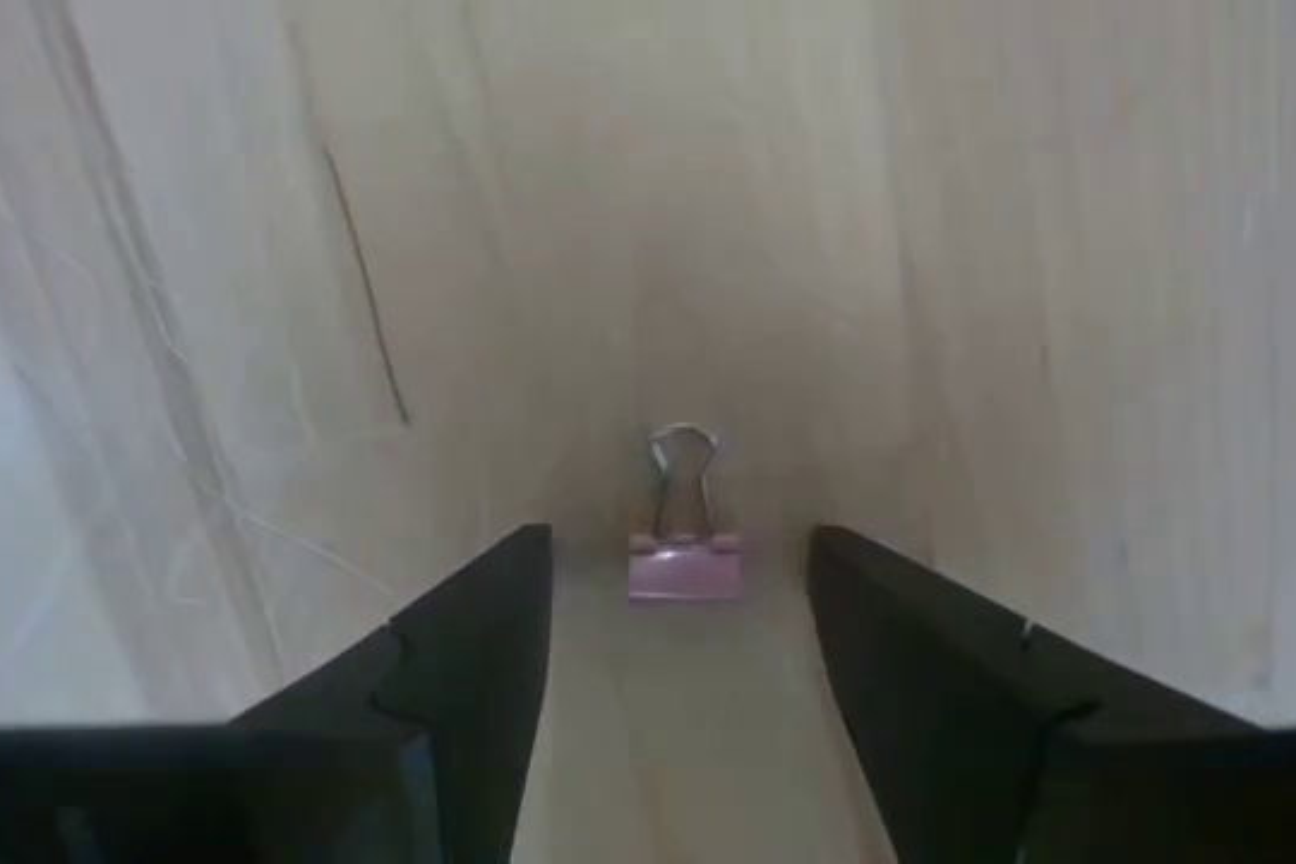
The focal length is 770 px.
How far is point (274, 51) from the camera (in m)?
0.08
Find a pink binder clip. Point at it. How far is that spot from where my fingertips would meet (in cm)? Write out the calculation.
Where the fingertips would meet: at (705, 562), depth ≈ 10.9 cm
Pink binder clip: at (685, 565), depth ≈ 9.8 cm
Forward = object depth - fingertip depth = 9.8 - 10.9 = -1.1 cm
Right of the fingertips ≈ -0.4 cm
Down from the fingertips ≈ -0.2 cm
Distance = √(forward² + right² + down²) = √((-1.1)² + (-0.4)² + (-0.2)²) = 1.2 cm
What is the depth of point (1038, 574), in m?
0.10
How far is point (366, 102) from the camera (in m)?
0.09
